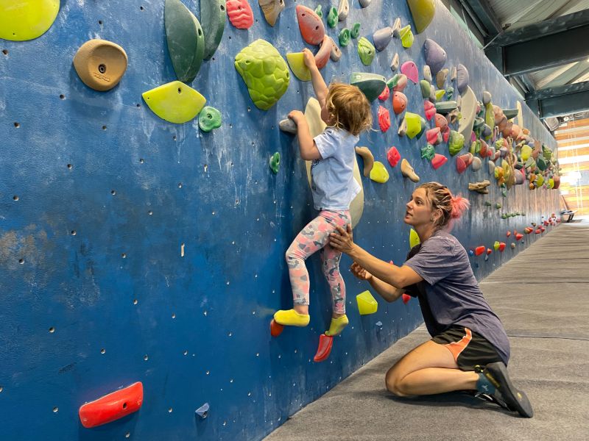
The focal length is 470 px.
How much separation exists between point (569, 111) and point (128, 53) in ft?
40.8

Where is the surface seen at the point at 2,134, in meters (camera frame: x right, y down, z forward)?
(-0.52, -0.15, 0.83)

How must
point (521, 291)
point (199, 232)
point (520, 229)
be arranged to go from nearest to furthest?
1. point (199, 232)
2. point (521, 291)
3. point (520, 229)

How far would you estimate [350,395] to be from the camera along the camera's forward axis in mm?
1785

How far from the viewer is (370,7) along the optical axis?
2271mm

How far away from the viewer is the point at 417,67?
2852 millimetres

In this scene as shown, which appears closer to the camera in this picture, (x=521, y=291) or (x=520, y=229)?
(x=521, y=291)

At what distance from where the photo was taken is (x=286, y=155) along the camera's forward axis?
63.2 inches

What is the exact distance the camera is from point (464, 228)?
3768 mm

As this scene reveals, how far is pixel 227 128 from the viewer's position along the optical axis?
4.46ft

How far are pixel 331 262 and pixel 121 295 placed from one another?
839 mm

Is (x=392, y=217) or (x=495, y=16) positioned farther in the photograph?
(x=495, y=16)

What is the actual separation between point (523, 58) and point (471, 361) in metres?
7.75

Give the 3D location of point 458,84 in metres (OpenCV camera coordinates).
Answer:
(1.28, -1.07, 3.67)

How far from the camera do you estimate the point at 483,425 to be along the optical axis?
1445 millimetres

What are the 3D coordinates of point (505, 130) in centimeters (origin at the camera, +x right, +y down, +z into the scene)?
(234, -100, 520)

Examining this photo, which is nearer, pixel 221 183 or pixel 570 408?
pixel 221 183

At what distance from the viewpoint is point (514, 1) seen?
6.96 meters

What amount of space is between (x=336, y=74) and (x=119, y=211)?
122cm

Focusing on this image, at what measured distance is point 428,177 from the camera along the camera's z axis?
9.82 ft

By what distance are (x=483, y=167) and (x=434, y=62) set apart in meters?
1.70

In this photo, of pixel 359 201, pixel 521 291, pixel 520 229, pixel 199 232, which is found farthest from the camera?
pixel 520 229

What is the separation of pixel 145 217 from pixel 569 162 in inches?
747
